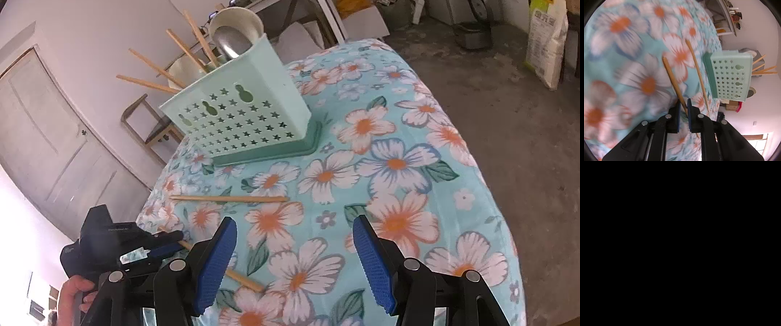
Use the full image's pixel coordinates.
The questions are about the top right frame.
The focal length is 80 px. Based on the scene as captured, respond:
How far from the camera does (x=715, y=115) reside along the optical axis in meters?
0.328

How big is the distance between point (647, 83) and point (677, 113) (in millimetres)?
48

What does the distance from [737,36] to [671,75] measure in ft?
8.072

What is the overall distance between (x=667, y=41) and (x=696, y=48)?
0.237 feet

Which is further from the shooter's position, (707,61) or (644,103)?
(707,61)

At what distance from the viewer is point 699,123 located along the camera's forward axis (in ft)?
0.236

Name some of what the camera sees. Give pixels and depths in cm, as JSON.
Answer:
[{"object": "wooden chopstick", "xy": [673, 82], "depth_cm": 9.7}]

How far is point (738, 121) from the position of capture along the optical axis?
4.192 ft

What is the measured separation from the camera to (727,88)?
8.99 inches

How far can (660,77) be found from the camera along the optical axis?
0.083 m

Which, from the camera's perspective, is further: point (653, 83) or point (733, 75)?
point (733, 75)

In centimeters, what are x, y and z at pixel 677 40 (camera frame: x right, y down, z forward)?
(-0.7, -6.3, 9.7)

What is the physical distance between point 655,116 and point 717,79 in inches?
8.44

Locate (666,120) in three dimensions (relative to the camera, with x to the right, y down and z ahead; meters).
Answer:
(-0.016, 0.038, 0.070)

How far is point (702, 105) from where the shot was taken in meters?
0.176

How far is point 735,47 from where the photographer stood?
171.2 centimetres

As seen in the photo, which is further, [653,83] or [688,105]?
[688,105]

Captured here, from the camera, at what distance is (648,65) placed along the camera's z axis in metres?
0.070
